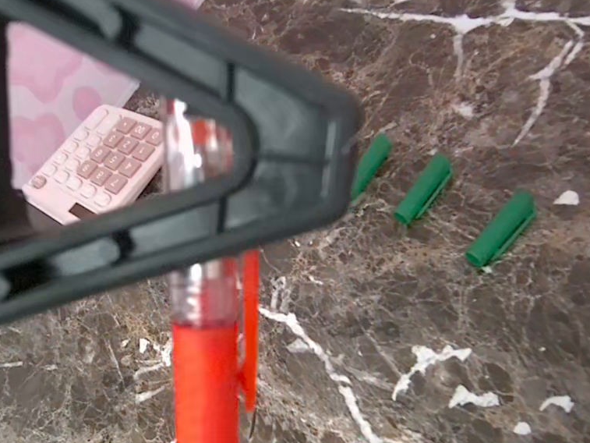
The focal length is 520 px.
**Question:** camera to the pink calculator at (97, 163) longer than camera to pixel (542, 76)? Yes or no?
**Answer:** Yes.

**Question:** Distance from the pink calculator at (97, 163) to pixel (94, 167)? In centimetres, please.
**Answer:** 0.4 cm.

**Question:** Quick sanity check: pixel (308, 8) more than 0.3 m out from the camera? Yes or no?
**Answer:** Yes.

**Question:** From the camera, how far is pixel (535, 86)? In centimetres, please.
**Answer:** 34.7 cm.

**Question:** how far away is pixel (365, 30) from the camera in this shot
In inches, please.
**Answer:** 16.7 in.

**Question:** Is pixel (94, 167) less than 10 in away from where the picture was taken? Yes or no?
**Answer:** No.

